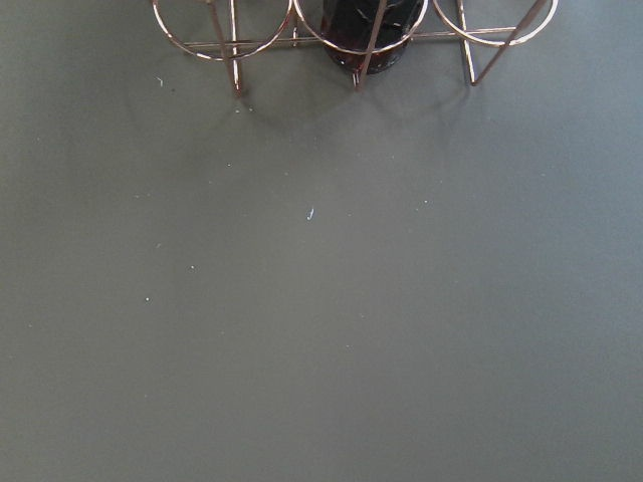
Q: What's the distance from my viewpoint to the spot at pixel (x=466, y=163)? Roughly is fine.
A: 35 centimetres
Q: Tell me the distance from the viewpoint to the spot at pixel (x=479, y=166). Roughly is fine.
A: 35 centimetres
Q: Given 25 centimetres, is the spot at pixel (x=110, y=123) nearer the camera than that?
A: no
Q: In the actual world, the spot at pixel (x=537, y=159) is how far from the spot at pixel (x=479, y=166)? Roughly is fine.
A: 5 centimetres
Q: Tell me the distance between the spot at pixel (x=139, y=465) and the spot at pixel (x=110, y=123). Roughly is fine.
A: 24 centimetres
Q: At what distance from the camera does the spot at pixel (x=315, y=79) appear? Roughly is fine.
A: 36 centimetres
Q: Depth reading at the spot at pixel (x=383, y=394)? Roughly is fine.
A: 33 centimetres
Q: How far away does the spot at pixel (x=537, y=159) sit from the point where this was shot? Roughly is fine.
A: 36 centimetres
